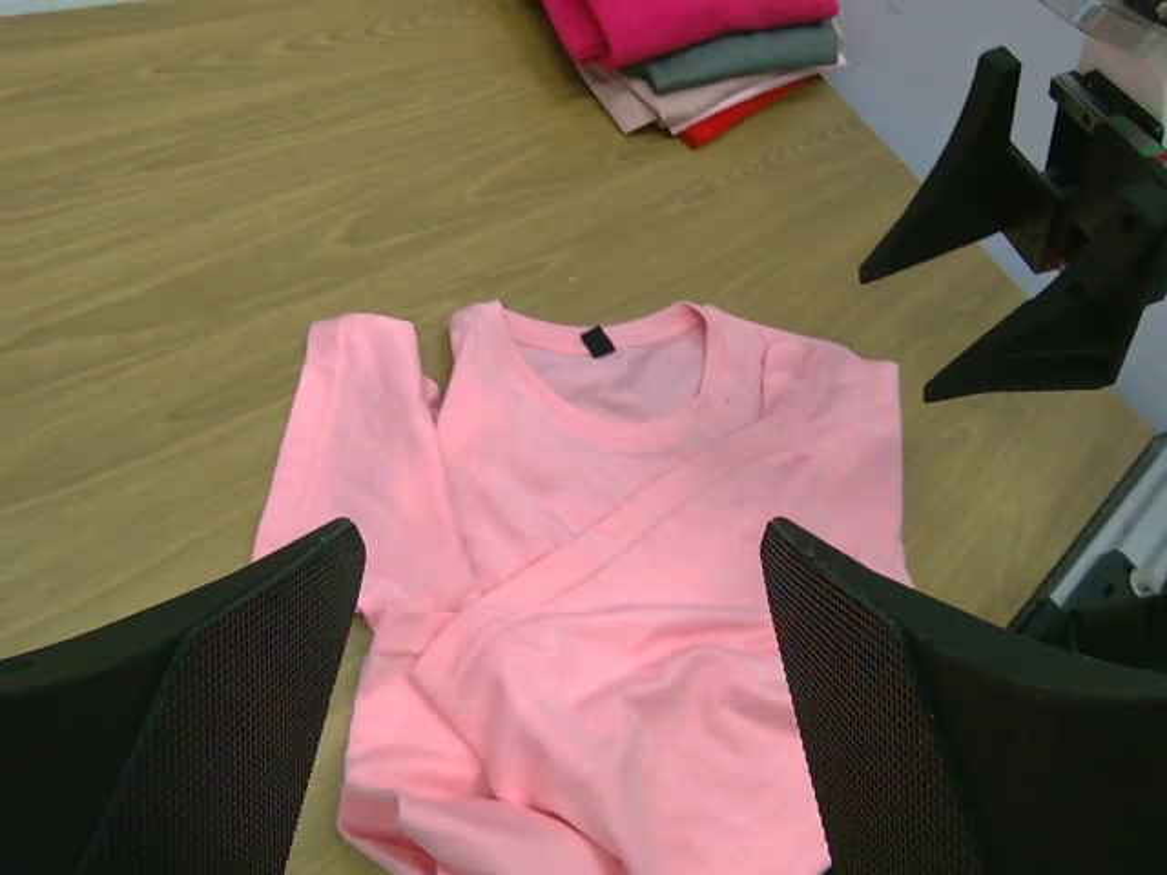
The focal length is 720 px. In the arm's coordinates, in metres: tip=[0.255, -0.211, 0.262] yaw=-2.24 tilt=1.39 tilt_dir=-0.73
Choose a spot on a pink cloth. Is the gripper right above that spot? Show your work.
Pink cloth: pixel (573, 710)
Where the gripper would land: (423, 709)
Gap right in the picture ≈ 0.071 m
Gap up in the picture ≈ 0.000 m
Picture right, in the arm's axes = (cos(yaw), sin(yaw)) = (cos(-2.24), sin(-2.24)) = (-0.620, -0.784)
Picture up, in the arm's axes = (-sin(yaw), cos(yaw)) = (0.784, -0.620)
Move = gap right * picture right + gap up * picture up = 0.071 * (-0.620, -0.784) + 0.000 * (0.784, -0.620) = (-0.044, -0.056) m
Goal = tip + move = (0.255, -0.211) + (-0.044, -0.056) = (0.211, -0.267) m
Length of the move = sqrt((-0.044)^2 + (-0.056)^2) = 0.071 m
Lined up (within 0.02 m)? 0.071 >= 0.02, so no
